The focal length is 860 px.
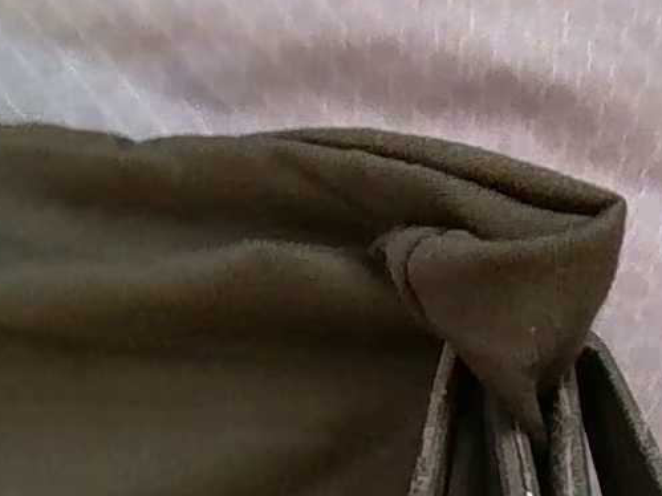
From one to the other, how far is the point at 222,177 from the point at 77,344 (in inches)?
1.52

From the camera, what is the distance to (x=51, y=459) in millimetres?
152

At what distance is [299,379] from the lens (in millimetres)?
150

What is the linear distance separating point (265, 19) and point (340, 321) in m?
0.070

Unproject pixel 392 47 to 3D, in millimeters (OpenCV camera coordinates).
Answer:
(13, -40, 177)

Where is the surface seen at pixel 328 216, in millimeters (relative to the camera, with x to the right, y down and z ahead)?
(0, -5, 154)

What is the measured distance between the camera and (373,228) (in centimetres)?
14.9

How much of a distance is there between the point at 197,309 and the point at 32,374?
0.033 m

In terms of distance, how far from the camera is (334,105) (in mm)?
178

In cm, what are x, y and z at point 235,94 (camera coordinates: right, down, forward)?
(-1.9, -3.1, 18.3)

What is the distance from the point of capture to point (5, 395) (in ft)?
0.516

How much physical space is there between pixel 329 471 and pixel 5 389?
5.9 cm

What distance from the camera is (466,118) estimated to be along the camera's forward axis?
0.565ft

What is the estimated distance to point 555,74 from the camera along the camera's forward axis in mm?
171

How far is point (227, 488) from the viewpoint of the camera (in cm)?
14.6

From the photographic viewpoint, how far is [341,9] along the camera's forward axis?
0.592ft

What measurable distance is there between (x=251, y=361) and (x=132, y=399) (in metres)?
0.022

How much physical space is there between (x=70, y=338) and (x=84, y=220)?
0.90 inches
